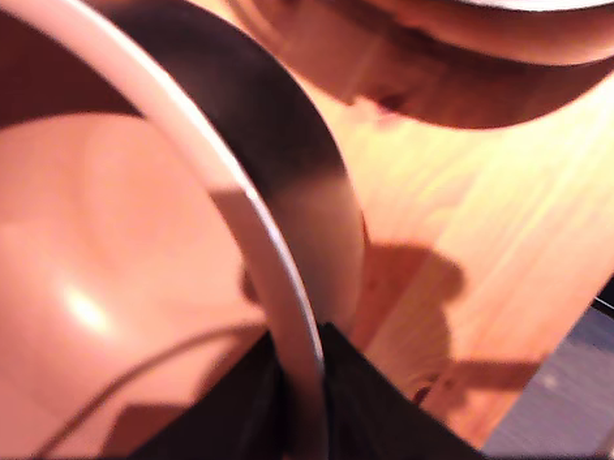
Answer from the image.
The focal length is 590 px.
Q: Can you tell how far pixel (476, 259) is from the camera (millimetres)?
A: Pixel (476, 259) sits about 355 mm away.
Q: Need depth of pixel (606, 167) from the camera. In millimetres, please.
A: Estimated at 329 mm.
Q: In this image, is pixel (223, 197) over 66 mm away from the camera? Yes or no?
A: yes
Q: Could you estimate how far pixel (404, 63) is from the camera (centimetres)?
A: Its depth is about 34.6 cm.
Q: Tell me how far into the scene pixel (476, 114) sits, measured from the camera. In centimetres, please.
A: Approximately 34.1 cm.
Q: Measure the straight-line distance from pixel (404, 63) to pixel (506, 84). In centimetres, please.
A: That's roughly 5.8 cm.
